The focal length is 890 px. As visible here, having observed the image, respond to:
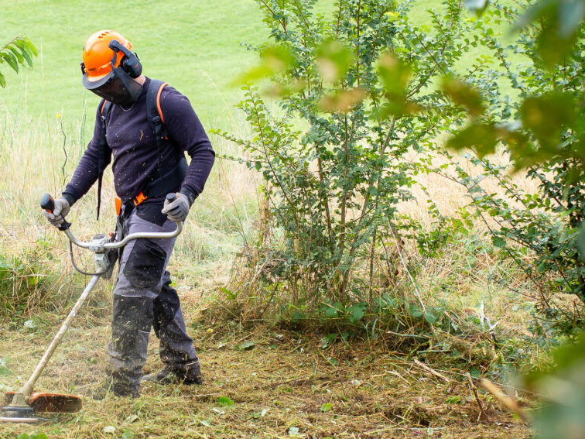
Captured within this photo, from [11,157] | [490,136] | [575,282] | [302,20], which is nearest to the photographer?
[490,136]

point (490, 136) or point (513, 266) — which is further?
point (513, 266)

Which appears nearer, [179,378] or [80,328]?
[179,378]

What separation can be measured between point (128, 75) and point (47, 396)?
1974mm

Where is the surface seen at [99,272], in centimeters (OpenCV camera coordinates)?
(-118, 33, 536)

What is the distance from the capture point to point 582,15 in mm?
1036

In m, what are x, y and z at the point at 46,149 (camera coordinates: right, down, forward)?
(-2.57, -0.73, 9.07)

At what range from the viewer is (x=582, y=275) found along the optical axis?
5084 millimetres

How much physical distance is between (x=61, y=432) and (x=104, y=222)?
163 inches

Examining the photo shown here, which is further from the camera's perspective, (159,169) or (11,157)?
(11,157)

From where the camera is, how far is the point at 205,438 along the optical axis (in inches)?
191

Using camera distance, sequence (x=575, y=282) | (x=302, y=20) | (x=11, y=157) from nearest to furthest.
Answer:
1. (x=575, y=282)
2. (x=302, y=20)
3. (x=11, y=157)

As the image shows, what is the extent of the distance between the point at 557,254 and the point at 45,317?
3824mm

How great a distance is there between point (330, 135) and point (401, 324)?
4.54ft

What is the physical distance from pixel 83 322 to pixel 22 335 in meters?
0.58

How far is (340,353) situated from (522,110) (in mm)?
5123

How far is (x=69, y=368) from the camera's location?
20.0ft

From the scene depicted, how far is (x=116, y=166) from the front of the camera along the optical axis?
5.65 metres

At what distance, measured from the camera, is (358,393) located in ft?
18.1

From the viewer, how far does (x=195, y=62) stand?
2304cm

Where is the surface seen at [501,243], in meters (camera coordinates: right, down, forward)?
(1.13, 0.12, 5.19)

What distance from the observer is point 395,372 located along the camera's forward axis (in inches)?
227

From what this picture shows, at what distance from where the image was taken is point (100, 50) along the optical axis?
5156 millimetres
